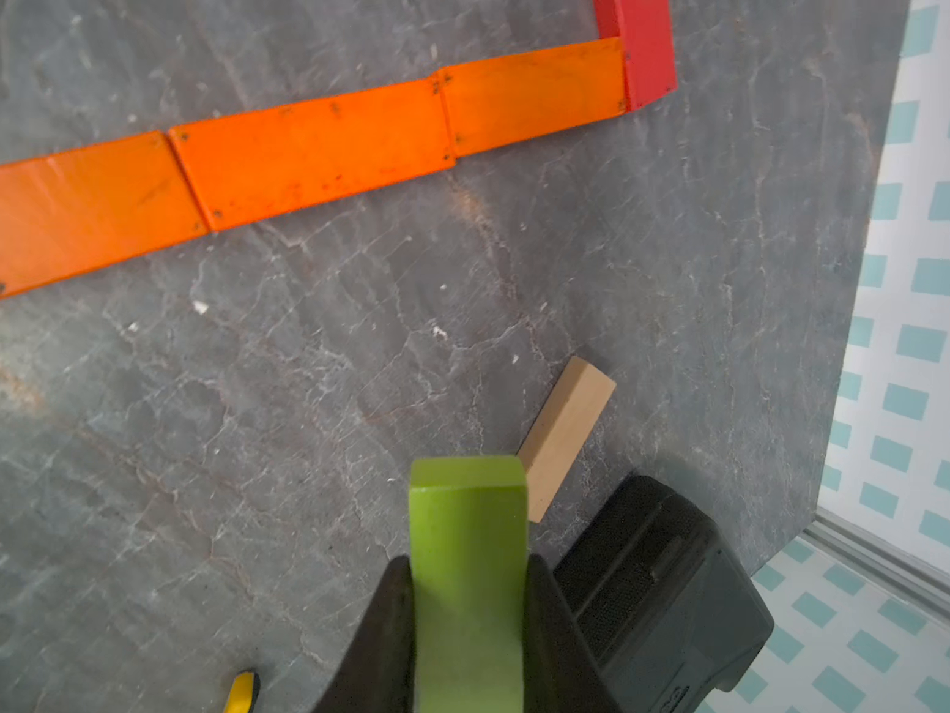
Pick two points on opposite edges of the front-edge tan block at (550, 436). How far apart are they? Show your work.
Real span ≈ 3.2 cm
Opposite edges: (532, 426), (578, 452)
Apparent span = √((578 - 532)² + (452 - 426)²) = 53 px
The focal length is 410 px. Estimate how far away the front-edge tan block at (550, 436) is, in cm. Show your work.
Distance from the camera = focal length · real span / apparent span = 410 · 3.2 / 53 = 24.8 cm
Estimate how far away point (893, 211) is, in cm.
38.0
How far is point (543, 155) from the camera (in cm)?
19.8
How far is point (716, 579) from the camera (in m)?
0.267
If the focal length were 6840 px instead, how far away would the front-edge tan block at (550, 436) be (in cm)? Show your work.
Distance from the camera = focal length · real span / apparent span = 6840 · 3.2 / 53 = 413.0 cm
